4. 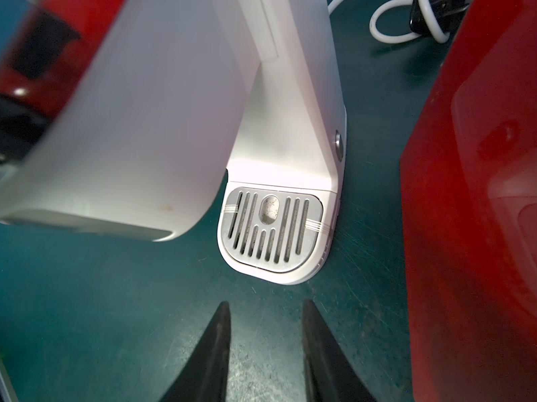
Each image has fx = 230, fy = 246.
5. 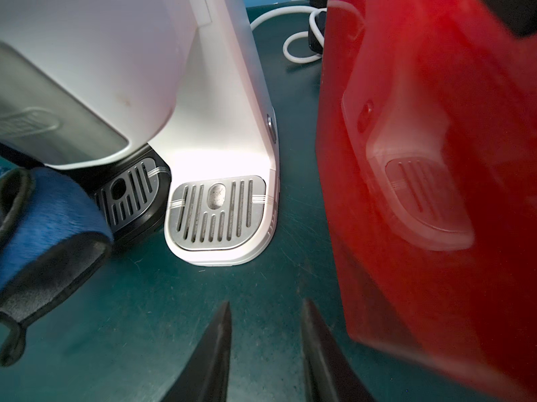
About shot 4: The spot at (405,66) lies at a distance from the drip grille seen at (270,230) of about 8.7 inches.
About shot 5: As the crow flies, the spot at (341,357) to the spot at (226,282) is 6.3 inches.
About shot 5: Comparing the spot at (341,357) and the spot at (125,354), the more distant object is the spot at (125,354).
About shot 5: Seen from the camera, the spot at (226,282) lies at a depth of 8.5 inches.
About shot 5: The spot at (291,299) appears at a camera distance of 7.9 inches.
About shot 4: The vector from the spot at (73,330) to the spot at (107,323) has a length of 2.5 inches.
